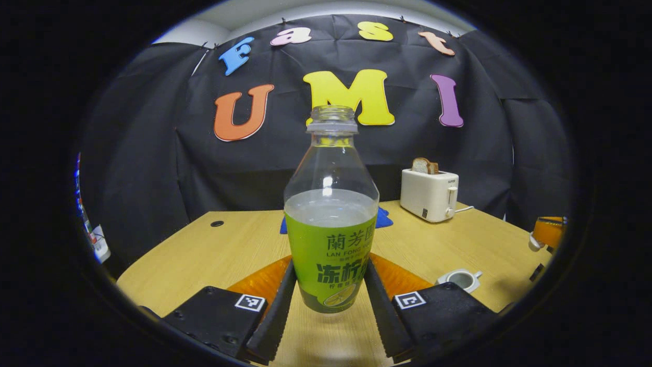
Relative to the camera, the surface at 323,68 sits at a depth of 0.531 m.
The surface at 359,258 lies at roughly 0.095 m from the camera.
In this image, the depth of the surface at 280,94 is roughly 0.553 m.
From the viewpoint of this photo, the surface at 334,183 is 0.090 m away.
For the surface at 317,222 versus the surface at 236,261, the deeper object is the surface at 236,261.
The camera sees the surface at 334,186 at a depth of 0.089 m.
